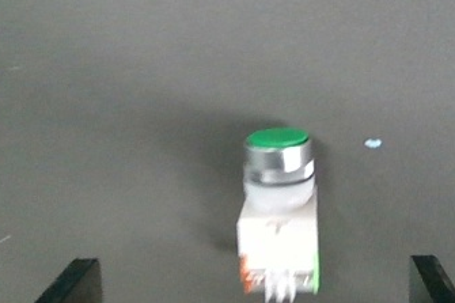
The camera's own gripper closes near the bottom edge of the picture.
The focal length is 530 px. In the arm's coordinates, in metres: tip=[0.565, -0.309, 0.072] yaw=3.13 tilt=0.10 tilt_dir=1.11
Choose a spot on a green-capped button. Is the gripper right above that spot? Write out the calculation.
Green-capped button: pixel (277, 215)
Where the gripper would land: (268, 233)
Gap right in the image: about 0.003 m
Gap up in the image: about 0.007 m
Image right, in the arm's axes = (cos(yaw), sin(yaw)) = (cos(3.13), sin(3.13)) = (-1.000, 0.012)
Image up, in the arm's axes = (-sin(yaw), cos(yaw)) = (-0.012, -1.000)
Move = gap right * image right + gap up * image up = 0.003 * (-1.000, 0.012) + 0.007 * (-0.012, -1.000) = (-0.003, -0.007) m
New position = tip + move = (0.565, -0.309) + (-0.003, -0.007) = (0.562, -0.316) m
Length of the move = sqrt((-0.003)^2 + (-0.007)^2) = 0.008 m
Lined up (within 0.02 m)? 0.008 < 0.02, so yes
